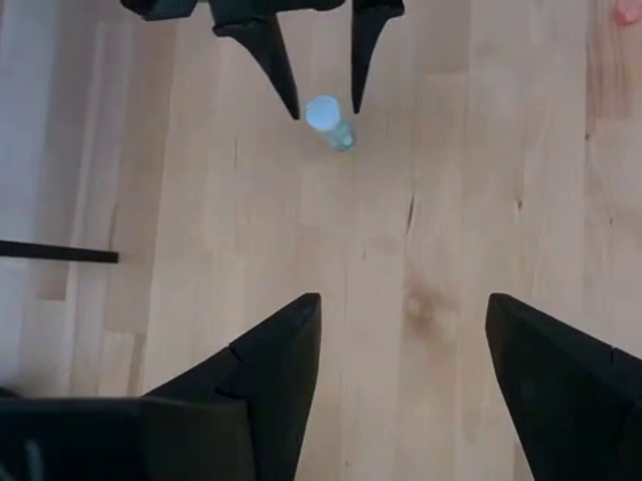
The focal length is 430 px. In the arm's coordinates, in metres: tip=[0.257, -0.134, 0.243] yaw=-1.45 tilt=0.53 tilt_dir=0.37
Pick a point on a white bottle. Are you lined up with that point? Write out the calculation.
White bottle: pixel (325, 120)
Where the gripper would land: (423, 315)
Gap right in the picture ≈ -0.066 m
Gap up in the picture ≈ 0.145 m
Picture right, in the arm's axes = (cos(yaw), sin(yaw)) = (cos(-1.45), sin(-1.45)) = (0.121, -0.993)
Picture up, in the arm's axes = (-sin(yaw), cos(yaw)) = (0.993, 0.121)
Move = gap right * picture right + gap up * picture up = -0.066 * (0.121, -0.993) + 0.145 * (0.993, 0.121) = (0.136, 0.083) m
New position = tip + move = (0.257, -0.134) + (0.136, 0.083) = (0.393, -0.051) m
Distance to move = sqrt(0.136^2 + 0.083^2) = 0.159 m
Lined up (within 0.02 m)? 0.159 >= 0.02, so no
